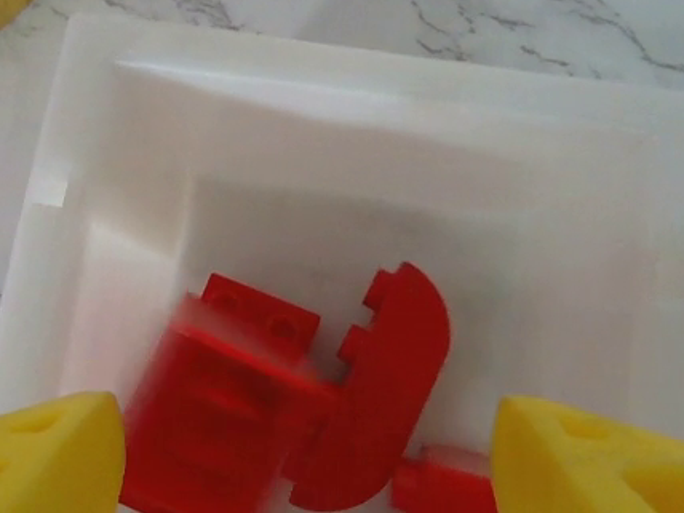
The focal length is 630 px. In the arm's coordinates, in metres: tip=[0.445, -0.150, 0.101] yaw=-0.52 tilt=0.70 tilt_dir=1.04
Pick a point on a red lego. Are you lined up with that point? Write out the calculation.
Red lego: pixel (393, 355)
Where the gripper would land, going straight down: (306, 399)
Offset right in the image ≈ 0.020 m
Offset up in the image ≈ 0.010 m
Image right, in the arm's axes = (cos(yaw), sin(yaw)) = (cos(-0.52), sin(-0.52)) = (0.868, -0.497)
Image up, in the arm's axes = (-sin(yaw), cos(yaw)) = (0.497, 0.868)
Move = offset right · image right + offset up · image up = 0.020 · (0.868, -0.497) + 0.010 · (0.497, 0.868) = (0.022, -0.001) m
Target = tip + move = (0.445, -0.150) + (0.022, -0.001) = (0.467, -0.151) m
Distance to move = √(0.022² + (-0.001)²) = 0.022 m
Lined up (within 0.02 m)? 0.022 ≥ 0.02, so no
